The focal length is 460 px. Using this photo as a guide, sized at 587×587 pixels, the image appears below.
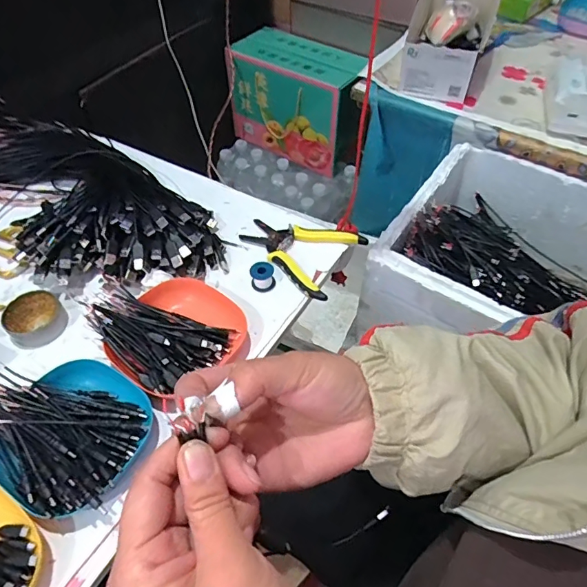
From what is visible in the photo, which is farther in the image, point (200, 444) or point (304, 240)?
point (304, 240)

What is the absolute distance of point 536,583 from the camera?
216 millimetres

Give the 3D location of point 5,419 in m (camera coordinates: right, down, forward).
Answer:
(-0.268, 0.117, 0.428)

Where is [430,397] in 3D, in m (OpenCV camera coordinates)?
(0.079, 0.060, 0.265)

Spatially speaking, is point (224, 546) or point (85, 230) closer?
point (224, 546)

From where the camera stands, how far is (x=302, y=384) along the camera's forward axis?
25.2 centimetres

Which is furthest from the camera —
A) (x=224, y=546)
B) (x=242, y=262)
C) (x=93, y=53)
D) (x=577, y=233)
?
(x=93, y=53)

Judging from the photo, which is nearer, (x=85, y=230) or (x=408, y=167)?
(x=85, y=230)

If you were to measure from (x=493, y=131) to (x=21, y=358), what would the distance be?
2.530 ft

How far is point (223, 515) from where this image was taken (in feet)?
0.678

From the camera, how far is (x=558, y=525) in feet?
0.735

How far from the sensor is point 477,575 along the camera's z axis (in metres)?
0.244

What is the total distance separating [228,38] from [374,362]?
1.027 m

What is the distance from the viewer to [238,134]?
124.9cm

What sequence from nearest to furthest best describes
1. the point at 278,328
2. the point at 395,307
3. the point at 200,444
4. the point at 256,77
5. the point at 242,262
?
the point at 200,444 < the point at 278,328 < the point at 242,262 < the point at 395,307 < the point at 256,77

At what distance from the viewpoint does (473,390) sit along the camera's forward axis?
0.276 metres

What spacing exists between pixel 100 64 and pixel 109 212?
462 mm

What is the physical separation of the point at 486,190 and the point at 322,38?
2.002 feet

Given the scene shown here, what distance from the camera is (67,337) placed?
540 mm

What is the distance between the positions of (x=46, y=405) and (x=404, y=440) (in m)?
0.356

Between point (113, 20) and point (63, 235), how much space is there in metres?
0.511

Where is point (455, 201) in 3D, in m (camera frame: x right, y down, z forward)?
(0.304, -0.172, 0.860)

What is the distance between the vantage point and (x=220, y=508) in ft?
0.681
